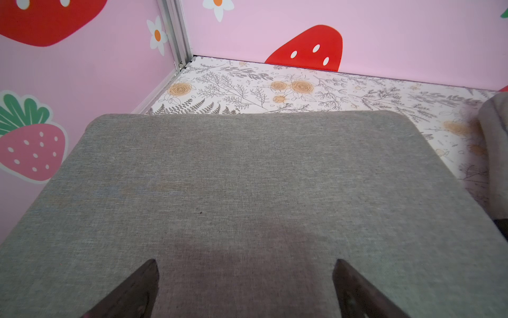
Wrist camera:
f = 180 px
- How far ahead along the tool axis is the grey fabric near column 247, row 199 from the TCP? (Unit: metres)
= 0.056
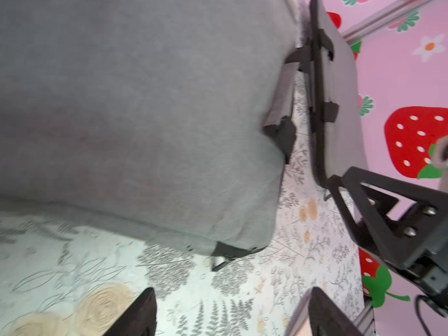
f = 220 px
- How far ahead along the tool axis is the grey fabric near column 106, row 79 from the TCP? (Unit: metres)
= 0.098
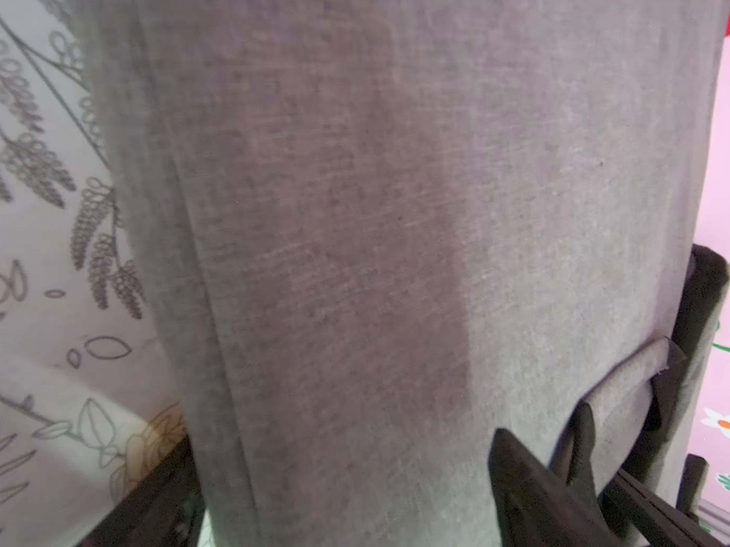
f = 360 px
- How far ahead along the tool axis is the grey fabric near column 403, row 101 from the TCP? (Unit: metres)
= 0.020
